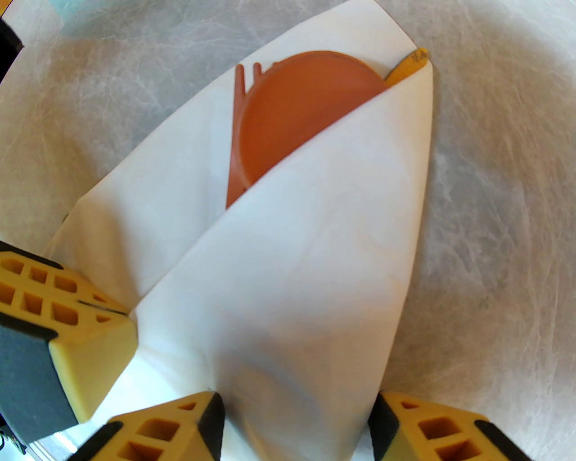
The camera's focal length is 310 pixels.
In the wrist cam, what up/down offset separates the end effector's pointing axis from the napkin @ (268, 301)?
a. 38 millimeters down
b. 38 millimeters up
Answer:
b. 38 millimeters up
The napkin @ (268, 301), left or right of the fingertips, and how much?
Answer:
8 millimeters to the left.
